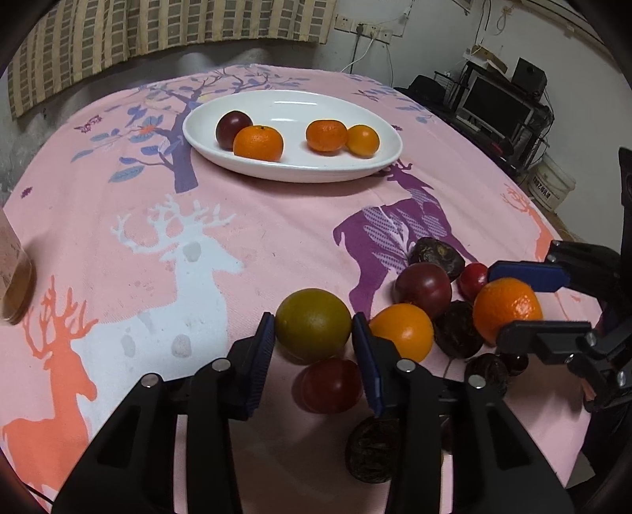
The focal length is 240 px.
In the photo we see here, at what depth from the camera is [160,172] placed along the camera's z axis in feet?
0.653

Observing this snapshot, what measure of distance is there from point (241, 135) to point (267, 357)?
0.581 feet

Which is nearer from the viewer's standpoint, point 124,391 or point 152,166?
point 124,391

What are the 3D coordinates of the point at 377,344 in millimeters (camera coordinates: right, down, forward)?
(25, 33, 90)

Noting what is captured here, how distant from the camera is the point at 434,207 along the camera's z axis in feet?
0.764

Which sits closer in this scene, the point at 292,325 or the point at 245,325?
the point at 292,325

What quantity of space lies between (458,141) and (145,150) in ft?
1.782

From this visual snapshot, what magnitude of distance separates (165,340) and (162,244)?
0.239ft

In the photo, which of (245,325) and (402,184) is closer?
(245,325)

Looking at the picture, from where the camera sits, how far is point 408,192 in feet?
0.783

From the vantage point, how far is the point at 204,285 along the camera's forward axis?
14.2cm

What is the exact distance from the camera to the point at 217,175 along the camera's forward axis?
20.1cm

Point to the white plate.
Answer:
[390,154]

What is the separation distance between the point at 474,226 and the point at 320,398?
24.8 cm

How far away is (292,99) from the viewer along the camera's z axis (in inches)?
12.64

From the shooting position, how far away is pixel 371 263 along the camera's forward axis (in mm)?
176

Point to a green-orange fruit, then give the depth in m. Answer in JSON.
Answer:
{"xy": [313, 324], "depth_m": 0.106}

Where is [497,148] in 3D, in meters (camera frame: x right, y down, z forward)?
(0.827, -0.501, 0.767)

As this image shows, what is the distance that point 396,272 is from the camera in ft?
0.577
